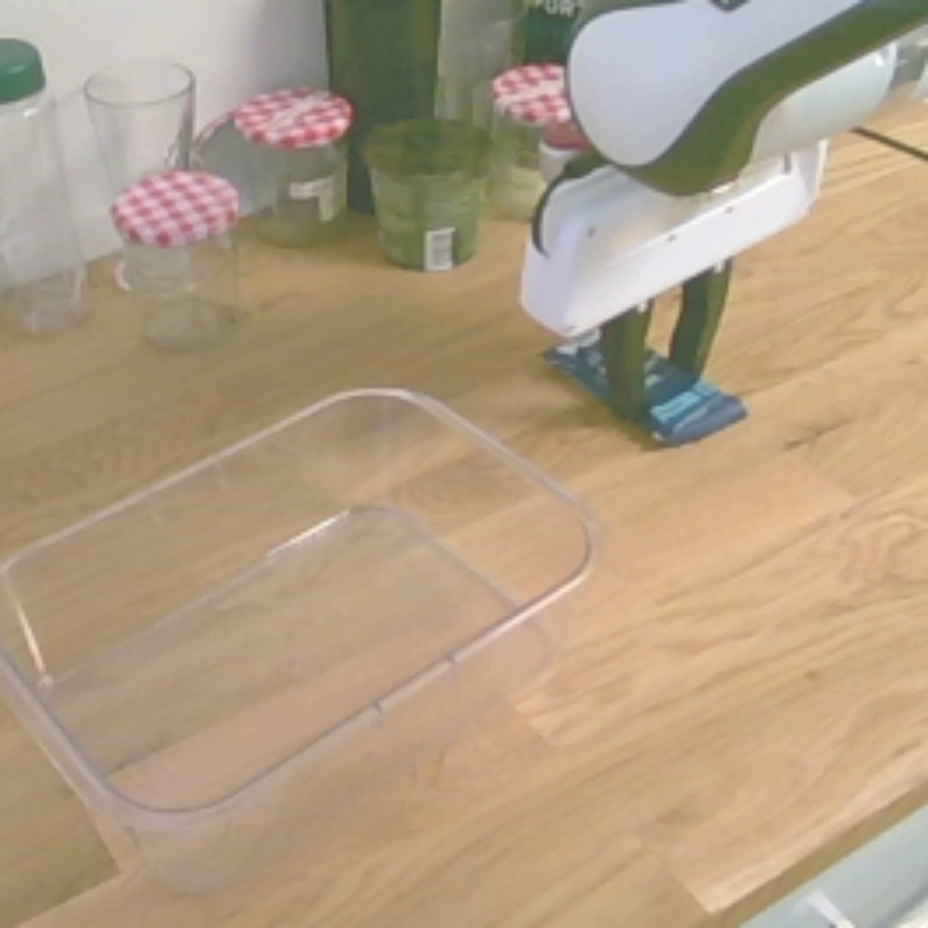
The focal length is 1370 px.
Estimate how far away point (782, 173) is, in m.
0.760
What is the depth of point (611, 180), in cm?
69.9
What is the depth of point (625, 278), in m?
0.722
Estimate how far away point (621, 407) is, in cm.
80.4
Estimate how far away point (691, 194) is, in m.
0.564
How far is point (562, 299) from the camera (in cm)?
70.3
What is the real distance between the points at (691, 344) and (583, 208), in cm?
17.5
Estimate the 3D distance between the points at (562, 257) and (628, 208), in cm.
4.2
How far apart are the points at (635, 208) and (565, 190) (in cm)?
4.2
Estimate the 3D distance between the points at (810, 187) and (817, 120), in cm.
23.4
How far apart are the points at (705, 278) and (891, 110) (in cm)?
21.1
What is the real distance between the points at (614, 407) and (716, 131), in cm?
30.4
